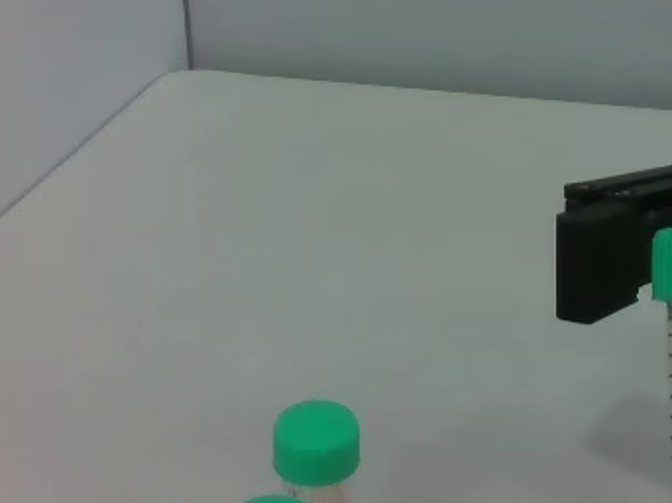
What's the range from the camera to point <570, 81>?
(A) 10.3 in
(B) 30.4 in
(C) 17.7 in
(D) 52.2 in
B
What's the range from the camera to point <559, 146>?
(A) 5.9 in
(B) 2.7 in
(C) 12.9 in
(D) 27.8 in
D
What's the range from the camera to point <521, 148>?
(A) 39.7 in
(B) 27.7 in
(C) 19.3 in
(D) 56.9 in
B
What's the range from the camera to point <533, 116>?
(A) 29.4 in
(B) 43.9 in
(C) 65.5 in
A
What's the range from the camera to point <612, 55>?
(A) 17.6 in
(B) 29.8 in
B
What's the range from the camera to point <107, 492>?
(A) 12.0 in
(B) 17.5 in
B
